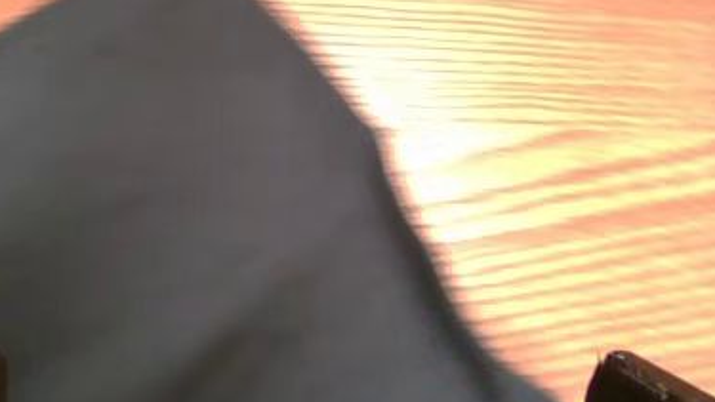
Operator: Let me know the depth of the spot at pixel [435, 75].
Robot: 27.6 cm
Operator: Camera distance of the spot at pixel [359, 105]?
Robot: 26.5 cm
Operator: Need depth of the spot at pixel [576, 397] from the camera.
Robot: 28.1 cm
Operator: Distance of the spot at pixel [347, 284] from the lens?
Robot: 25.7 cm
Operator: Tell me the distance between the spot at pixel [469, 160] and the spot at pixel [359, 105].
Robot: 5.5 cm
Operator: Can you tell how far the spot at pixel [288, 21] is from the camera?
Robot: 26.0 cm
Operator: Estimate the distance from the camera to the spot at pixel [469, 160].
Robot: 27.7 cm
